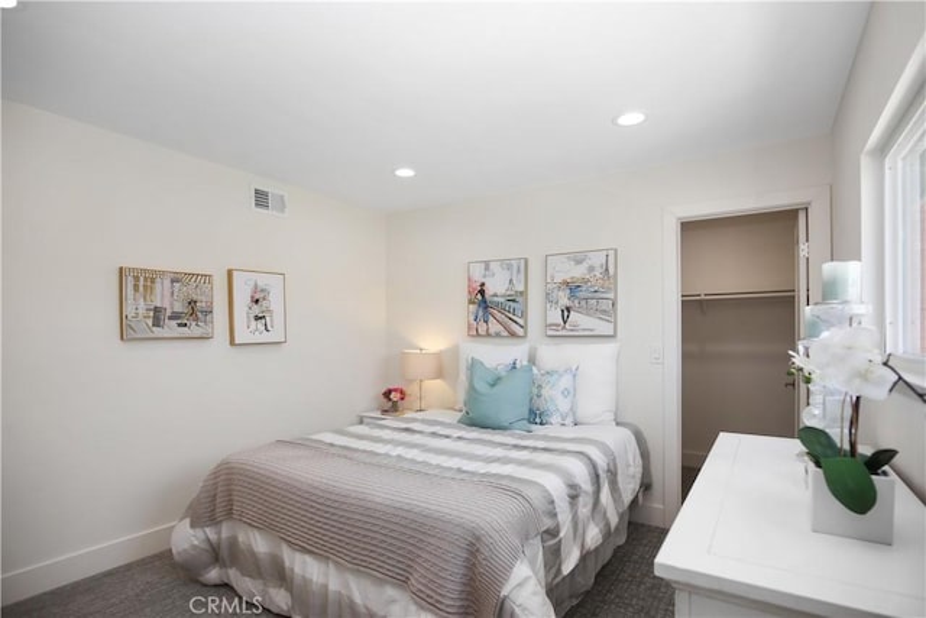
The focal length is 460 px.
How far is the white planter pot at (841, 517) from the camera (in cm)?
94.4
